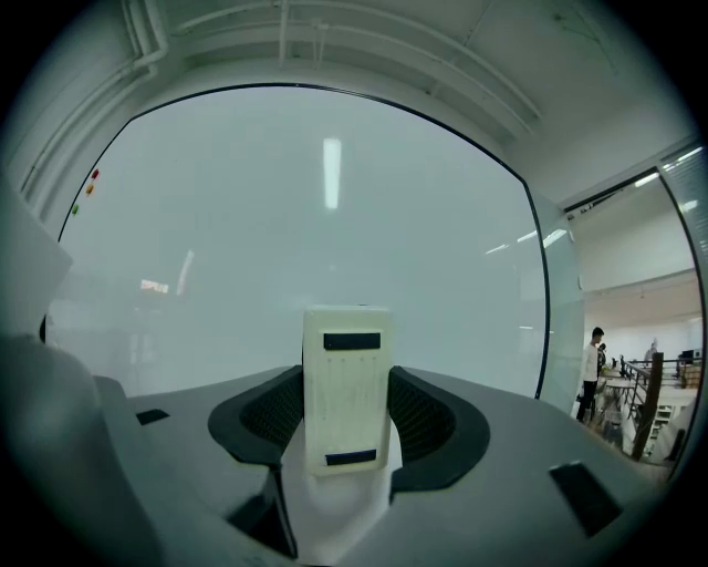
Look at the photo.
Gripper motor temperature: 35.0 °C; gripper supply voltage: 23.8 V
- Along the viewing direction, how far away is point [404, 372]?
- approx. 85 mm
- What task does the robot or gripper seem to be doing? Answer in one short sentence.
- It seems to be wiping a whiteboard with an eraser.
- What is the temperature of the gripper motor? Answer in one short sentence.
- The gripper motor is at 35.0 °C.
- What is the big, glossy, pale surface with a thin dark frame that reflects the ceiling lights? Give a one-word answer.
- Whiteboard
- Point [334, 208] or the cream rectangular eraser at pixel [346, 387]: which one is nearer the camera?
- the cream rectangular eraser at pixel [346, 387]
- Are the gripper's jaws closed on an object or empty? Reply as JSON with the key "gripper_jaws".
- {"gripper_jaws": "closed on an object"}
